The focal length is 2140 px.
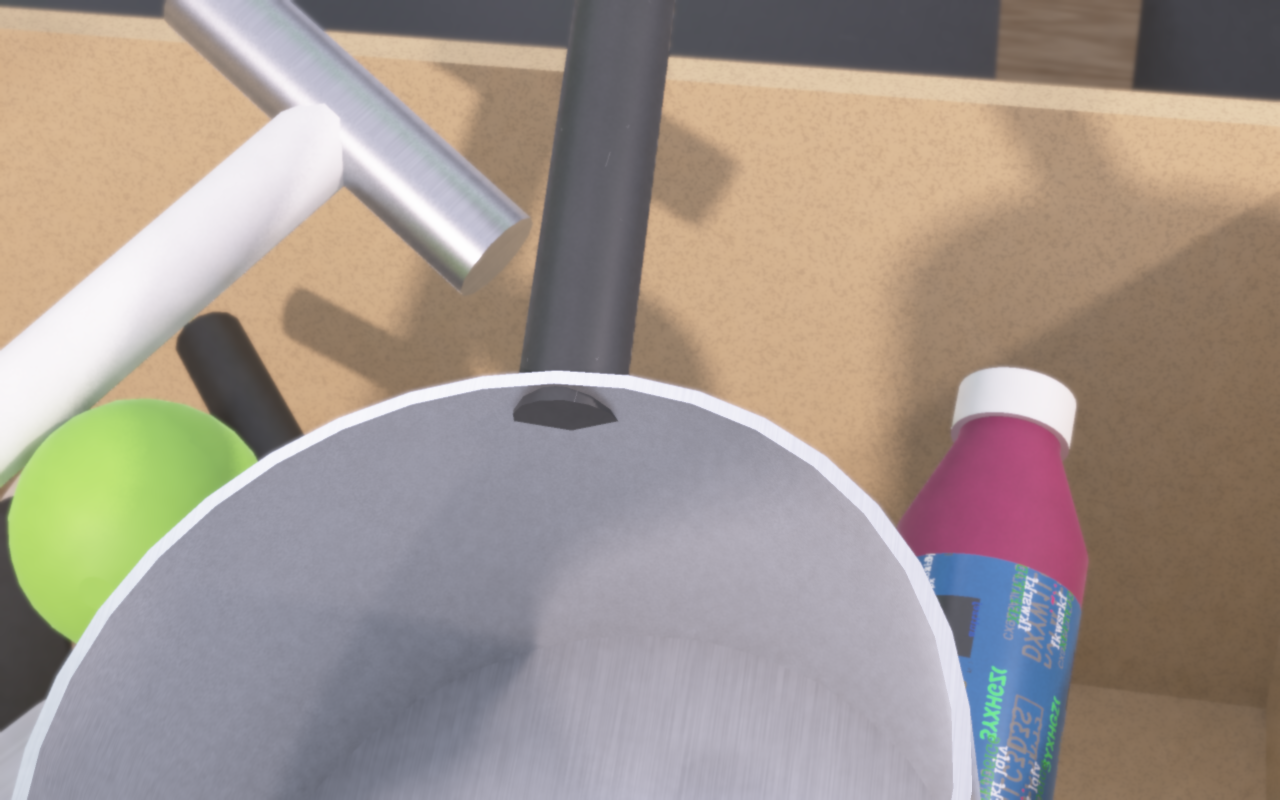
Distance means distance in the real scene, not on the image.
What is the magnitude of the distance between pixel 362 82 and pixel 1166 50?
2091 millimetres

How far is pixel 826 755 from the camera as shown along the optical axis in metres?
0.454

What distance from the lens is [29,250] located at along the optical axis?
714mm

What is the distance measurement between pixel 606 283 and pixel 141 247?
16.1 cm

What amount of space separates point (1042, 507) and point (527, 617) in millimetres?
129

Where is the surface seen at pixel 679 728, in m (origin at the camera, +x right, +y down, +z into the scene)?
(0.009, 0.071, 0.465)

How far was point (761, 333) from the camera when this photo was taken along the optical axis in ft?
2.184

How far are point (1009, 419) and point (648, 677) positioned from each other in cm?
12.1

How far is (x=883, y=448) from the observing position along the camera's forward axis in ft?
2.236

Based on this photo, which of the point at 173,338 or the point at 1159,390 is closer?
the point at 1159,390

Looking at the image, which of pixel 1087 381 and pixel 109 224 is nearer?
pixel 1087 381

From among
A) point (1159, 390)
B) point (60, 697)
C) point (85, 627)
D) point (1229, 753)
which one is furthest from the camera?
point (1229, 753)

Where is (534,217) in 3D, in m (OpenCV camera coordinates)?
(-0.033, -0.056, 0.659)

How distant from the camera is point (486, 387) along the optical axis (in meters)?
0.415

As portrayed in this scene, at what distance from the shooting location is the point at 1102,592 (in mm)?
696

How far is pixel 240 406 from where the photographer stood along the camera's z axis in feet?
2.080

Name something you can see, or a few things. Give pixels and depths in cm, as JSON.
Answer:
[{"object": "bottle", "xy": [1007, 570], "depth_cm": 50.0}]

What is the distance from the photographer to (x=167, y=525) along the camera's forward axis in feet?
1.622
